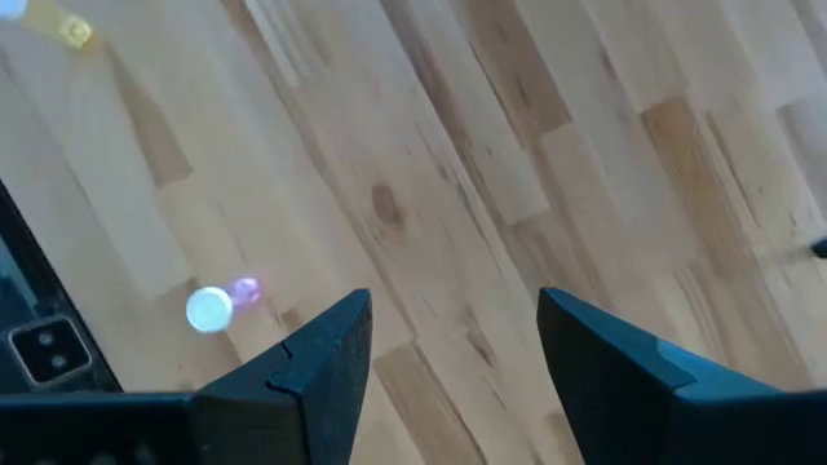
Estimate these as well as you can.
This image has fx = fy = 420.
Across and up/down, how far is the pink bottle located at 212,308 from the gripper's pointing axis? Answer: Left by 0.139 metres and down by 0.077 metres
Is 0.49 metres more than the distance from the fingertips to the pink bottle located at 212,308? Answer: Yes
